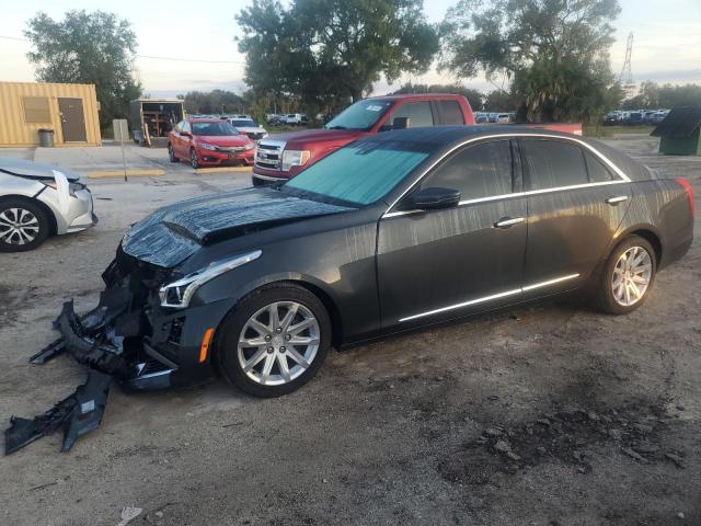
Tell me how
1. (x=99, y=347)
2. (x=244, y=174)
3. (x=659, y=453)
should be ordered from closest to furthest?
1. (x=659, y=453)
2. (x=99, y=347)
3. (x=244, y=174)

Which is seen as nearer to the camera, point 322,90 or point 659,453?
point 659,453

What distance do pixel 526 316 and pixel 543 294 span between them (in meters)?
0.58

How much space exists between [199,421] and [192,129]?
658 inches

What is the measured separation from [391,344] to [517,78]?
40.8 metres

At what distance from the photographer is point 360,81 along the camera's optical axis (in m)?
41.1

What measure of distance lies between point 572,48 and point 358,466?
52567 millimetres

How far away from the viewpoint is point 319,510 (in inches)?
105

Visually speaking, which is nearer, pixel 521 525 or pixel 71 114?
pixel 521 525

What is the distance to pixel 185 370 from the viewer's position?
11.1 feet

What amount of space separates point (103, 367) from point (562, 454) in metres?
2.65

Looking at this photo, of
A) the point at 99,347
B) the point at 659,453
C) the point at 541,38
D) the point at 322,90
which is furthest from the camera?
the point at 541,38

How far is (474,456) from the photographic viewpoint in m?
3.06

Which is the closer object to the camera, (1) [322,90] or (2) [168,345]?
(2) [168,345]

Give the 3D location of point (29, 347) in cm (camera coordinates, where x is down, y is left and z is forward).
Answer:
(64, 242, 442)

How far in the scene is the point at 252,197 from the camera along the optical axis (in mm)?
4598

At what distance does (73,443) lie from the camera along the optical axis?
10.4 feet

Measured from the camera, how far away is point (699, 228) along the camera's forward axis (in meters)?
8.53

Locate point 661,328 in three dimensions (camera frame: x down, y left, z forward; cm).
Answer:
(53, -253, 478)

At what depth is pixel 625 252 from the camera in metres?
4.91

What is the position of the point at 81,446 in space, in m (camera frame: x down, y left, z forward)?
(0.99, 1.45, 3.17)

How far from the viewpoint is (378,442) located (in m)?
3.20

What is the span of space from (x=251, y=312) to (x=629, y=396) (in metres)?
2.41
